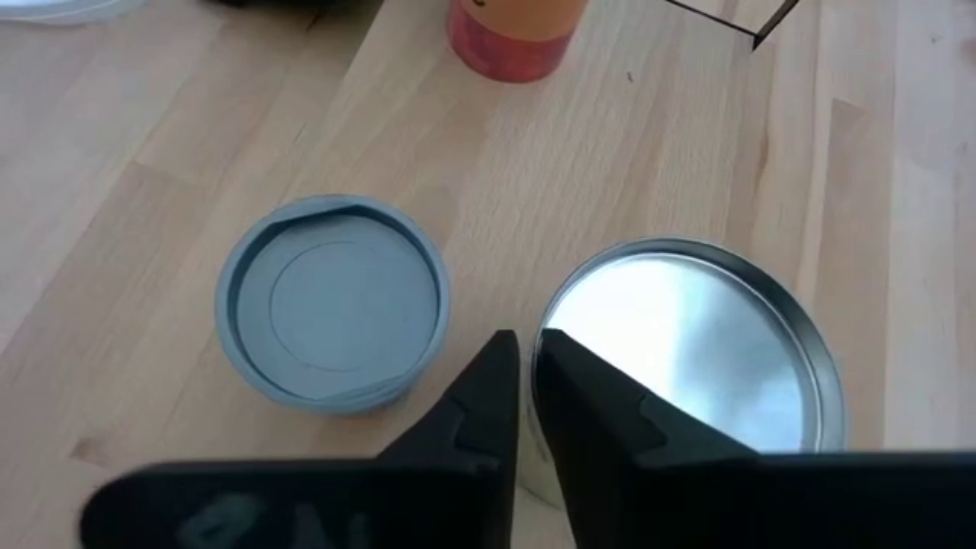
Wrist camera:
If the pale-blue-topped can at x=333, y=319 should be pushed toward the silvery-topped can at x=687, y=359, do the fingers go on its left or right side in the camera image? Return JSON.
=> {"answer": "left"}
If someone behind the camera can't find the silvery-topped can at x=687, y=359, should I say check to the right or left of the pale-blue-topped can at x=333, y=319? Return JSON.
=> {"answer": "right"}
